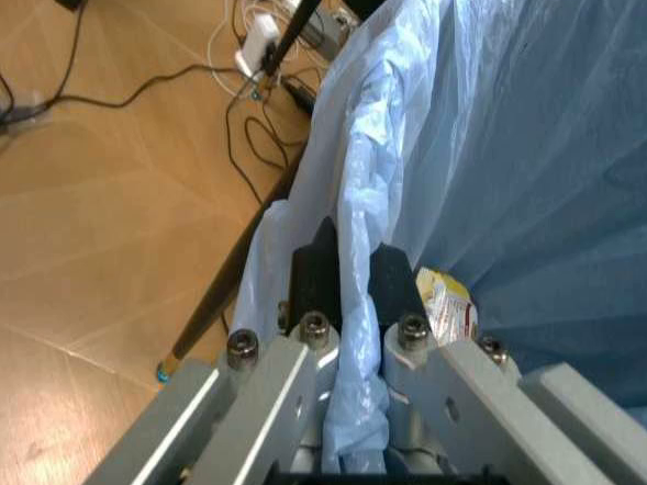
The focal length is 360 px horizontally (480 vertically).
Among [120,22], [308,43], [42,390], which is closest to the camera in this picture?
[42,390]

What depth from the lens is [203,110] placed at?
1.073 meters

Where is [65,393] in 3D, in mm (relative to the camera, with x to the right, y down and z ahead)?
(-482, 212, 645)

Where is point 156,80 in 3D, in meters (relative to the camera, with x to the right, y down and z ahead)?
(-0.490, -0.356, 1.019)

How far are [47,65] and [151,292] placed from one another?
0.519 metres

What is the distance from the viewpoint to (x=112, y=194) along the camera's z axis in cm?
82.9

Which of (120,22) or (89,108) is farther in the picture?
(120,22)

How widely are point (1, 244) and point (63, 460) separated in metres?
0.342

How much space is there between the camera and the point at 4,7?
2.813 ft

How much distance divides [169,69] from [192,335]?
715 millimetres

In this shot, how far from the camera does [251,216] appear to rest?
3.325ft

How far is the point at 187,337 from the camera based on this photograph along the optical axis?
0.636m

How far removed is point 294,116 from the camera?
1286 mm

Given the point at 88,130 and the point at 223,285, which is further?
the point at 88,130

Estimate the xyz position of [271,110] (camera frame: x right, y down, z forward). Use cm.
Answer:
(-18.0, -34.6, 123.1)

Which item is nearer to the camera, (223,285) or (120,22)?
(223,285)

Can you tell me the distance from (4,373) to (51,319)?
0.310 feet

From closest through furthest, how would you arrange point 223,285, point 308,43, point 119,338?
1. point 223,285
2. point 119,338
3. point 308,43

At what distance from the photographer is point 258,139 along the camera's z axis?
3.760ft

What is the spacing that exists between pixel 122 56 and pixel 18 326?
24.42 inches

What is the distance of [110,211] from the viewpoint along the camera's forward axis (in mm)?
812

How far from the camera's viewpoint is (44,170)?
766mm

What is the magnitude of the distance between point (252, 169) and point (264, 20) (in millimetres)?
375
